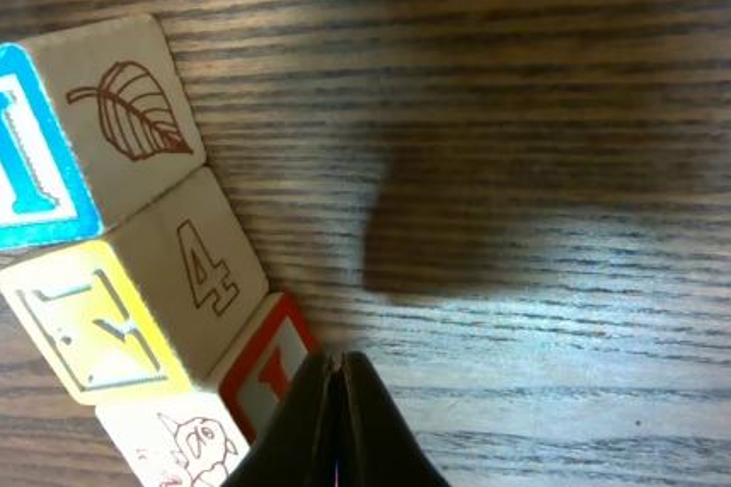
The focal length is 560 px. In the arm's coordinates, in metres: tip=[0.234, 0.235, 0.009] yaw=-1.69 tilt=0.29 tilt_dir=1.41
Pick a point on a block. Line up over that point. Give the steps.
Block: at (53, 123)
Spot straight below the gripper: (361, 314)
Gap right in the picture ≈ -0.039 m
Gap up in the picture ≈ 0.046 m
Picture right, in the arm's axes = (cos(yaw), sin(yaw)) = (cos(-1.69), sin(-1.69)) = (-0.119, -0.993)
Picture up, in the arm's axes = (-sin(yaw), cos(yaw)) = (0.993, -0.119)
Move = gap right · picture right + gap up · picture up = -0.039 · (-0.119, -0.993) + 0.046 · (0.993, -0.119) = (0.050, 0.033) m
Goal = tip + move = (0.234, 0.235) + (0.050, 0.033) = (0.284, 0.268) m
Distance to move = √(0.050² + 0.033²) = 0.060 m
Lined up before moving (within 0.02 m)? 0.060 ≥ 0.02, so no
